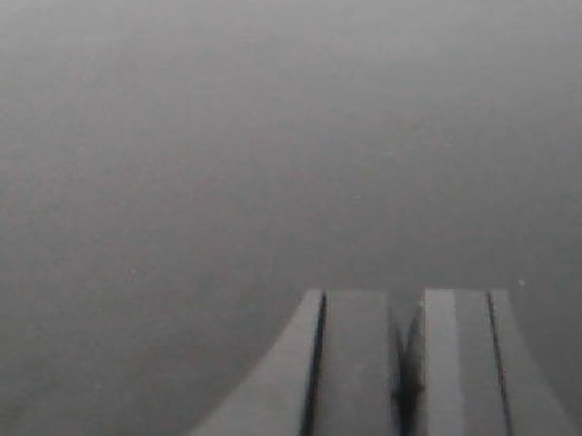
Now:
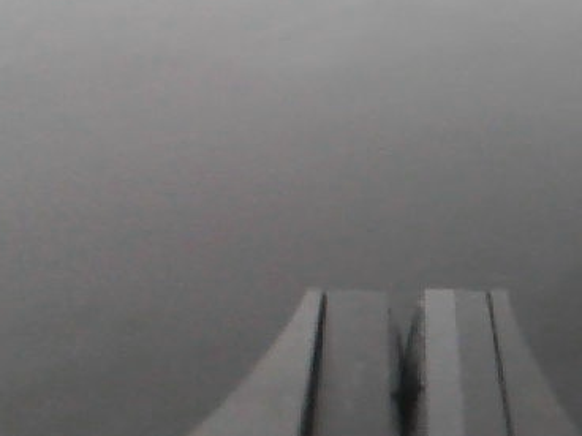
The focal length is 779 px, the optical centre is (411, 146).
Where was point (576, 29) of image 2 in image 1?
out of view
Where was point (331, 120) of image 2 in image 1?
[428, 111]
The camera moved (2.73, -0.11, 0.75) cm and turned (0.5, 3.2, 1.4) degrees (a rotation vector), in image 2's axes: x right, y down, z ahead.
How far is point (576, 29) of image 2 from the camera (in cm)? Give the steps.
Same point in image 1: out of view, so can't triangulate
Depth: about 46.9 cm
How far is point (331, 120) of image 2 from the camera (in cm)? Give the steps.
Same point in image 1: (428, 111)
Lens distortion: small
Corrected for the turn = (428, 111) rotated by (-0.5, -3.2, -1.4) degrees = (384, 118)
Parallax in x = 384 - 331 = 53 px
Pixels from centre = 384 - 411 = -27 px
Depth = (focal length * move right - pixels from centre * move ahead) / parallax = (779 * 2.73 - (-27) * 0.75) / 53 = (2126.67 - (-20.25)) / 53 = 2146.92 / 53 = 40.5 cm
